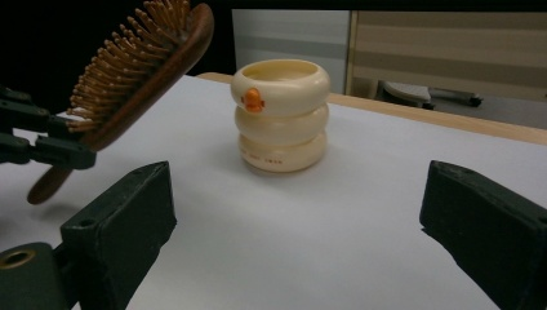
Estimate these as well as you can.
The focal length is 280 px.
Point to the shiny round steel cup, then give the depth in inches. I can't spot any shiny round steel cup.
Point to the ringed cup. 280,116
